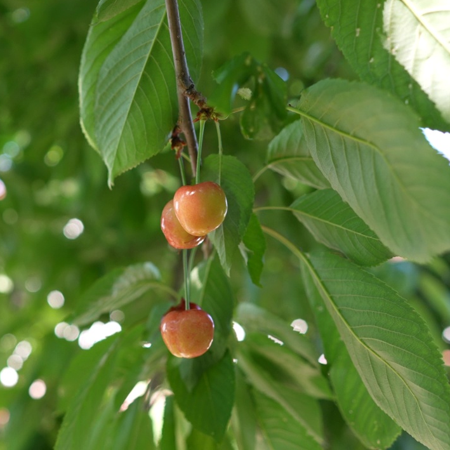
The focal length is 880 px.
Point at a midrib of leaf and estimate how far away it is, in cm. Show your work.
Location: (339, 313)
Endpoints: (264, 226), (433, 434)
Apparent size = √((433 − 264)² + (434 − 226)²) = 268 px
True size ≈ 11.1 cm
Depth = focal length × true size / apparent size = 880 × 11.1 / 268 = 36.4 cm
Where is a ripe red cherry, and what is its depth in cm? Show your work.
Location: (187, 330)
Endpoints: (173, 307), (201, 354)
Apparent size = √((201 − 173)² + (354 − 307)²) = 55 px
True size ≈ 2.3 cm
Depth = focal length × true size / apparent size = 880 × 2.3 / 55 = 36.8 cm
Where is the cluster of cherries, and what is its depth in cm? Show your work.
Location: (187, 235)
Endpoints: (184, 357), (198, 183)
Apparent size = √((198 − 184)² + (357 − 183)²) = 175 px
True size ≈ 7.2 cm
Depth = focal length × true size / apparent size = 880 × 7.2 / 175 = 36.2 cm
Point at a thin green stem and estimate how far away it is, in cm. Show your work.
Location: (200, 152)
Endpoints: (197, 183), (202, 120)
Apparent size = √((202 − 197)² + (183 − 120)²) = 63 px
True size ≈ 2.5 cm
Depth = focal length × true size / apparent size = 880 × 2.5 / 63 = 34.9 cm
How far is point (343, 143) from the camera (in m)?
0.301
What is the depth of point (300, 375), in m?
0.449
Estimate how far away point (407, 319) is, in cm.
32.9
